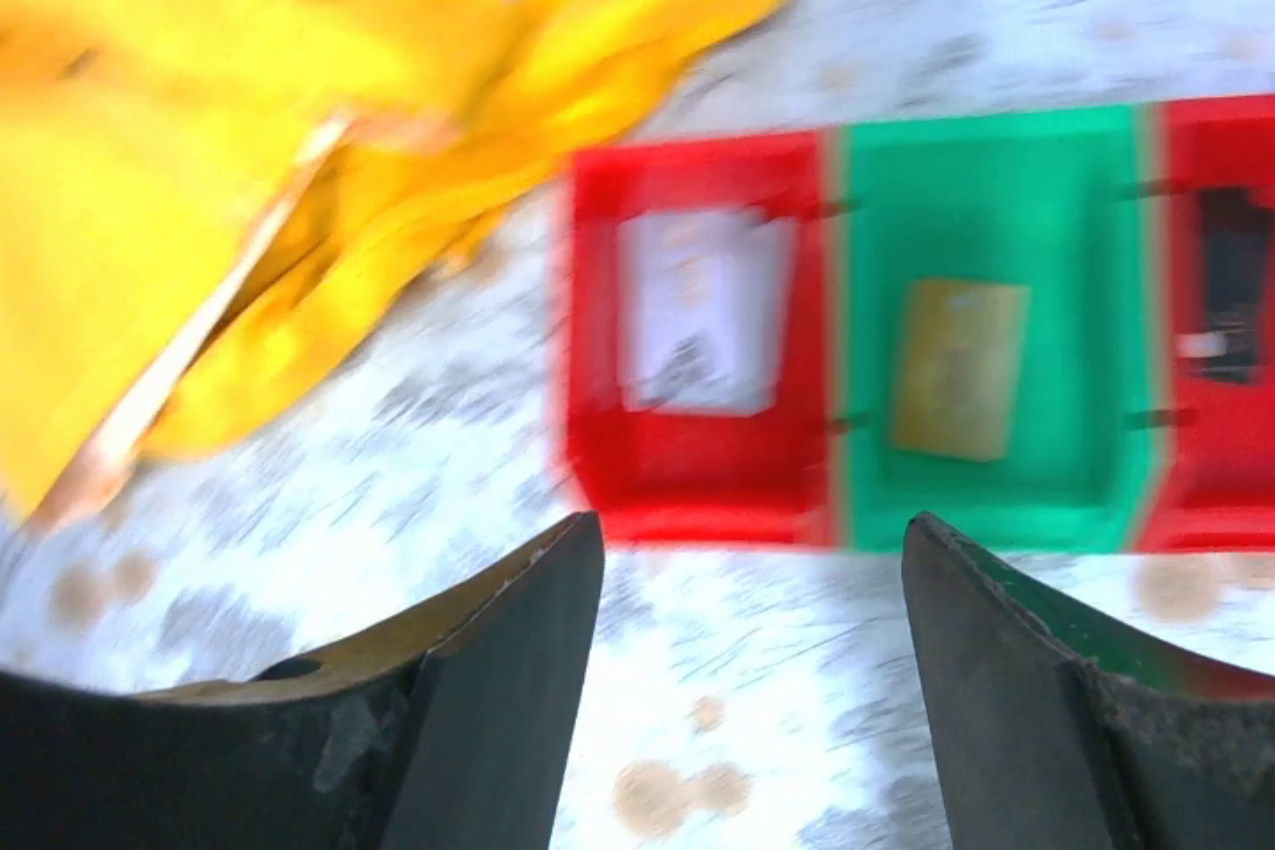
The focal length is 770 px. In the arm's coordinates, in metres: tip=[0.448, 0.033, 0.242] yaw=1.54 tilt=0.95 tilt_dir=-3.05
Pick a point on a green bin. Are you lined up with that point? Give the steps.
Green bin: pixel (996, 496)
Where the gripper would land if lowered straight down: (822, 503)
Offset right in the picture ≈ 0.076 m
Offset up in the picture ≈ 0.002 m
Picture right, in the arm's axes = (cos(yaw), sin(yaw)) = (cos(1.54), sin(1.54)) = (0.031, 1.000)
Picture up, in the arm's axes = (-sin(yaw), cos(yaw)) = (-1.000, 0.031)
Move = offset right * picture right + offset up * picture up = 0.076 * (0.031, 1.000) + 0.002 * (-1.000, 0.031) = (0.000, 0.076) m
Target = tip + move = (0.448, 0.033) + (0.000, 0.076) = (0.448, 0.109) m
Distance to move = sqrt(0.000^2 + 0.076^2) = 0.076 m
Lined up (within 0.02 m)? 0.076 >= 0.02, so no
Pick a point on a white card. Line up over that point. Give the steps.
White card: pixel (703, 310)
Where the gripper would land if lowered straight down: (822, 503)
Offset right in the picture ≈ -0.063 m
Offset up in the picture ≈ 0.096 m
Picture right, in the arm's axes = (cos(yaw), sin(yaw)) = (cos(1.54), sin(1.54)) = (0.031, 1.000)
Picture up, in the arm's axes = (-sin(yaw), cos(yaw)) = (-1.000, 0.031)
Move = offset right * picture right + offset up * picture up = -0.063 * (0.031, 1.000) + 0.096 * (-1.000, 0.031) = (-0.098, -0.060) m
Target = tip + move = (0.448, 0.033) + (-0.098, -0.060) = (0.350, -0.027) m
Distance to move = sqrt((-0.098)^2 + (-0.060)^2) = 0.115 m
Lined up already (within 0.02 m)? 0.115 >= 0.02, so no
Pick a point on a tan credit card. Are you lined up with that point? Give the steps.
Tan credit card: pixel (957, 369)
Where the gripper would land if lowered straight down: (822, 503)
Offset right in the picture ≈ 0.062 m
Offset up in the picture ≈ 0.064 m
Picture right, in the arm's axes = (cos(yaw), sin(yaw)) = (cos(1.54), sin(1.54)) = (0.031, 1.000)
Picture up, in the arm's axes = (-sin(yaw), cos(yaw)) = (-1.000, 0.031)
Move = offset right * picture right + offset up * picture up = 0.062 * (0.031, 1.000) + 0.064 * (-1.000, 0.031) = (-0.062, 0.064) m
Target = tip + move = (0.448, 0.033) + (-0.062, 0.064) = (0.386, 0.097) m
Distance to move = sqrt((-0.062)^2 + 0.064^2) = 0.089 m
Lined up (within 0.02 m)? 0.089 >= 0.02, so no
